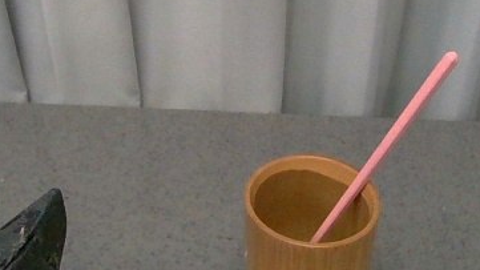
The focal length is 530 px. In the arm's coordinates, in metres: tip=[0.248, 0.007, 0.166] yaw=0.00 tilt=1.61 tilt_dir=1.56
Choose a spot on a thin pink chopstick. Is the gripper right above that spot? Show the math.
Thin pink chopstick: pixel (448, 61)
Where the gripper would land: below the image
Error right in the image ≈ 0.112 m
Error up in the image ≈ 0.185 m
Image right, in the arm's axes = (cos(yaw), sin(yaw)) = (cos(0.00), sin(0.00)) = (1.000, 0.000)
Image up, in the arm's axes = (-sin(yaw), cos(yaw)) = (0.000, 1.000)
Move = error right · image right + error up · image up = 0.112 · (1.000, 0.000) + 0.185 · (0.000, 1.000) = (0.112, 0.185) m
Goal = tip + move = (0.248, 0.007) + (0.112, 0.185) = (0.360, 0.192) m
Distance to move = √(0.112² + 0.185²) = 0.216 m
Lined up (within 0.02 m)? 0.216 ≥ 0.02, so no
